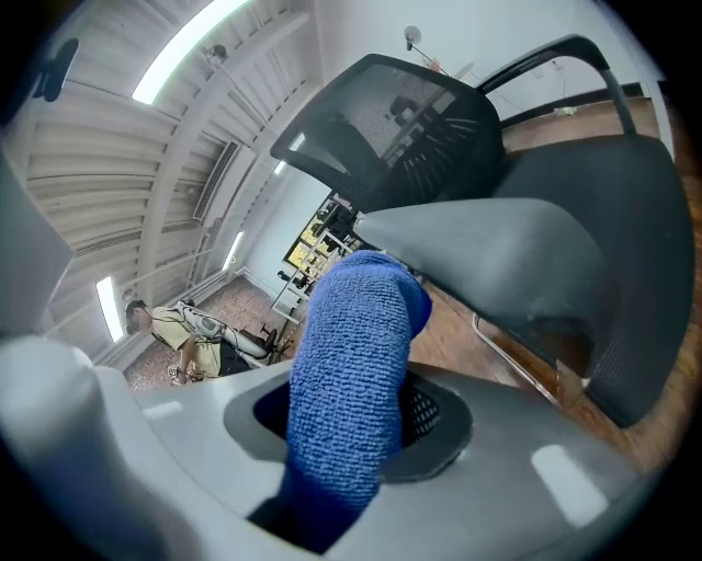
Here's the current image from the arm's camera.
Query: How much distance separates the camera from the spot at (463, 191) in m? Roughly is fine. Digits only.
Result: 0.32
Query: Report the depth value at the spot at (430, 327). Give it in m. Roughly is fine. Digits only.
Result: 0.79
Query: Depth to the spot at (455, 305), please. Give it in m. Roughly is fine. Digits only.
Result: 0.73
